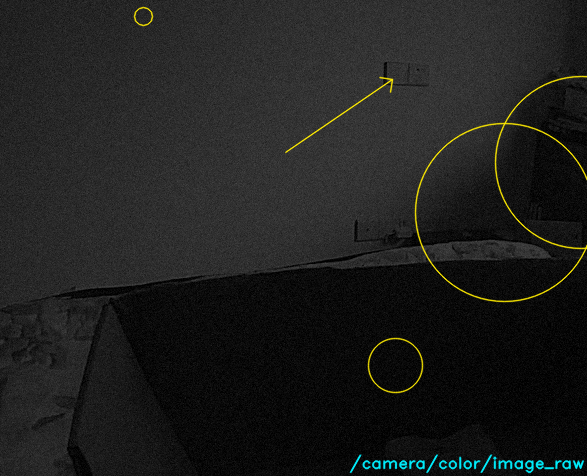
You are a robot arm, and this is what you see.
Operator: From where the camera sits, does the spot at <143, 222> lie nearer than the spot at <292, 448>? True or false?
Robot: false
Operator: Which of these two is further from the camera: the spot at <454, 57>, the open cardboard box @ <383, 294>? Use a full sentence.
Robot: Comparing the open cardboard box @ <383, 294> and the spot at <454, 57>, the more distant object is the spot at <454, 57>.
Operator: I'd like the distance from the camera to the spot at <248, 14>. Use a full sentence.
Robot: Seen from the camera, the spot at <248, 14> lies at a depth of 170 centimetres.
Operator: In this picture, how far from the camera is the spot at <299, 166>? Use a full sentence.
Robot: The spot at <299, 166> has a depth from the camera of 191 centimetres.
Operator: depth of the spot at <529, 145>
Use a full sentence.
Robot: The photo places the spot at <529, 145> at a depth of 203 centimetres.
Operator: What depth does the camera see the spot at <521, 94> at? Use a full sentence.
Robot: From the lens, the spot at <521, 94> is about 195 centimetres away.
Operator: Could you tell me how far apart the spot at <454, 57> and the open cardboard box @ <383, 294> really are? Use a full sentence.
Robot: Taking depth into account, the spot at <454, 57> and the open cardboard box @ <383, 294> are 183 centimetres apart.
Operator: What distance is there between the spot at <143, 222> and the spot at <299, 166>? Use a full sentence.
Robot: The spot at <299, 166> lies at a distance from the spot at <143, 222> of about 58 centimetres.
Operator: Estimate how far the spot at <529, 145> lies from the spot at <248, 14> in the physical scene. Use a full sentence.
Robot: Between the spot at <248, 14> and the spot at <529, 145>, the distance is 120 centimetres.
